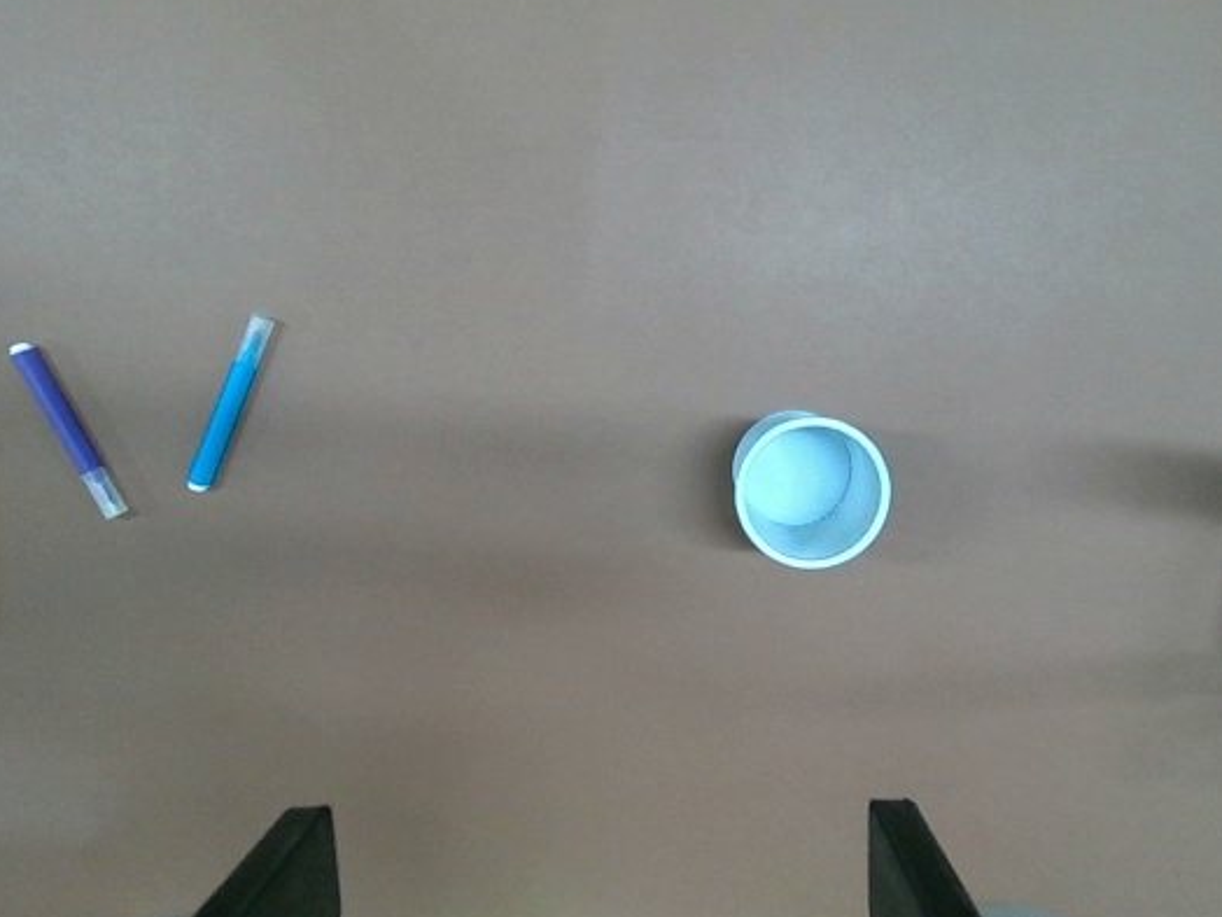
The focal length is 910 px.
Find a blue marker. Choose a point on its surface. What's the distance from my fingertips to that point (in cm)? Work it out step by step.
Where the fingertips would meet: at (603, 817), depth ≈ 16.4 cm
Blue marker: at (250, 355), depth ≈ 61.0 cm
Ahead = object depth − fingertip depth = 61.0 − 16.4 = 44.6 cm
Right of the fingertips ≈ -26.9 cm
Down from the fingertips ≈ -15.0 cm
Total distance = √(ahead² + right² + down²) = √(44.6² + (-26.9)² + (-15.0)²) = 54.2 cm
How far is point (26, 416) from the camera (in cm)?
62.9
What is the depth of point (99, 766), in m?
0.683
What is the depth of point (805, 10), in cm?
56.1
